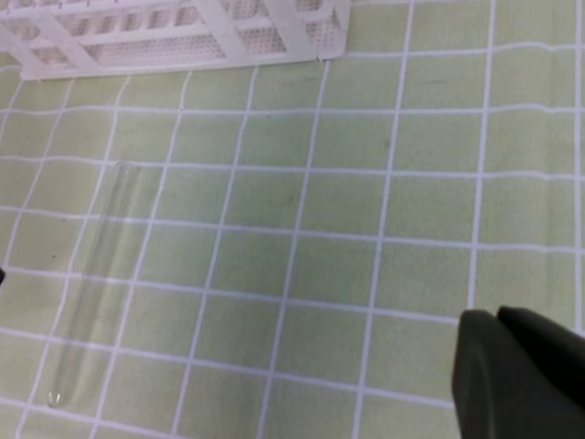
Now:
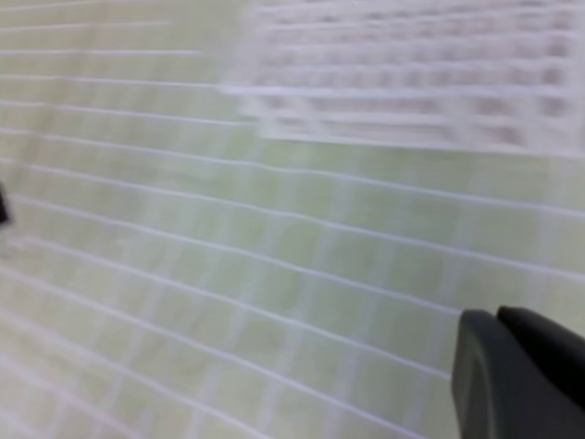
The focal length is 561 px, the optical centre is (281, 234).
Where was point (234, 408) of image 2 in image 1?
[13, 380]
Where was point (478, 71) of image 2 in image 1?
out of view
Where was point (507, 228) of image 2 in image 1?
[283, 136]
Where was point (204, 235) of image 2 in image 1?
out of view
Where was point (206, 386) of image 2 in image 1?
out of view
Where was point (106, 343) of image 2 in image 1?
out of view
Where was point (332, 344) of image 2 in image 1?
[119, 287]
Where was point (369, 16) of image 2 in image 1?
out of view
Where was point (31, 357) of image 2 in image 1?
out of view
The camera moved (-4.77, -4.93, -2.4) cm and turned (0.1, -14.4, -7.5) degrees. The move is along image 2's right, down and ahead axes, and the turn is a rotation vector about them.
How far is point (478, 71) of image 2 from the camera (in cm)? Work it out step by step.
Same point in image 1: out of view, so can't triangulate
Depth: about 33.8 cm
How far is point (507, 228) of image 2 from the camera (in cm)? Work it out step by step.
Same point in image 1: (283, 136)
Lens distortion: small
Without the rotation = (283, 136) rotated by (-0.1, 14.4, 7.5) degrees = (440, 144)
Shift in y = 144 - 228 = -84 px
Pixels from centre = 144 - 234 = -90 px
Depth = (focal length * move down - pixels from centre * move ahead) / shift = (561 * (-4.93) - (-90) * (-2.4)) / (-84) = (-2765.73 - 216) / (-84) = -2981.73 / (-84) = 35.5 cm
